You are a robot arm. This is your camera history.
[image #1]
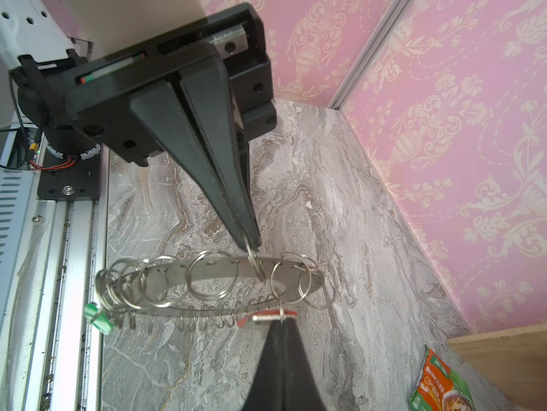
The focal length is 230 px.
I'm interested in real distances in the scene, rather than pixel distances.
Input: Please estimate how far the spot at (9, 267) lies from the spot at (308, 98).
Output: Measured in 3D, the distance from the spot at (9, 267) to the spot at (308, 98) is 851 mm.
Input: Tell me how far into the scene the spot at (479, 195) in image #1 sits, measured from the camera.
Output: In camera coordinates, the spot at (479, 195) in image #1 has a depth of 531 mm.
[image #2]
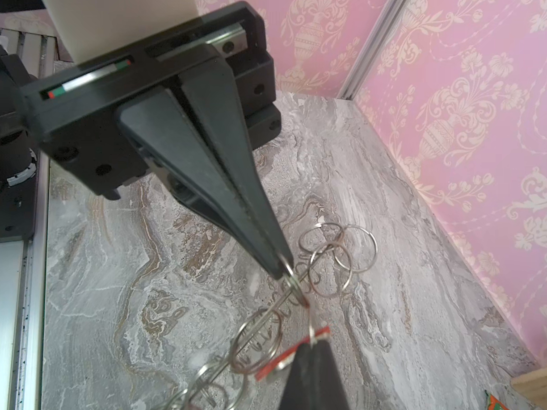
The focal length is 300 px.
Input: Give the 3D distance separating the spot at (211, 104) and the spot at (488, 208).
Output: In the real scene, the spot at (211, 104) and the spot at (488, 208) are separated by 686 mm, point to point.
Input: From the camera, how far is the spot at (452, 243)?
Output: Seen from the camera, the spot at (452, 243) lies at a depth of 651 mm.
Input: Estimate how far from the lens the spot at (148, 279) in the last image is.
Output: Judging by eye, the spot at (148, 279) in the last image is 401 mm from the camera.
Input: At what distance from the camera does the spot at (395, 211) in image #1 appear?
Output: The distance between the lens and the spot at (395, 211) in image #1 is 674 mm.
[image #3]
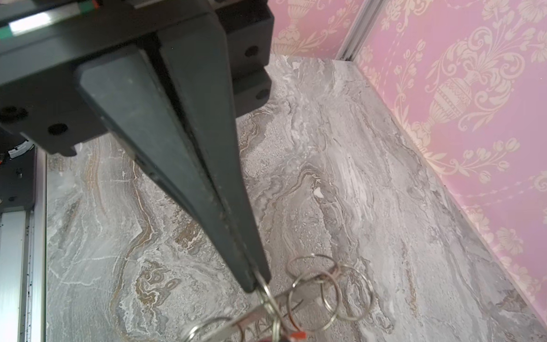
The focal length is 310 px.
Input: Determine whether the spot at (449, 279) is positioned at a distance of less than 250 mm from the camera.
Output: no
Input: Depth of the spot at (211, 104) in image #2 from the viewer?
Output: The z-distance from the camera to the spot at (211, 104) in image #2 is 122 mm.
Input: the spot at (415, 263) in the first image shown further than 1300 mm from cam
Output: no
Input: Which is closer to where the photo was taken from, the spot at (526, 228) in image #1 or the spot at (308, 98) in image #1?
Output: Between the spot at (526, 228) in image #1 and the spot at (308, 98) in image #1, the one that comes first in depth is the spot at (526, 228) in image #1.
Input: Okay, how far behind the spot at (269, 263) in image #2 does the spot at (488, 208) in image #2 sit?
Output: The camera's distance to the spot at (488, 208) in image #2 is greater than its distance to the spot at (269, 263) in image #2 by 486 mm.
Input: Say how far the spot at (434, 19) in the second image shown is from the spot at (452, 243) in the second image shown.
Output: The direct distance between the spot at (434, 19) in the second image shown and the spot at (452, 243) in the second image shown works out to 509 mm.
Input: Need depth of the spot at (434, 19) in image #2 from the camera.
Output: The camera sees the spot at (434, 19) in image #2 at a depth of 668 mm.
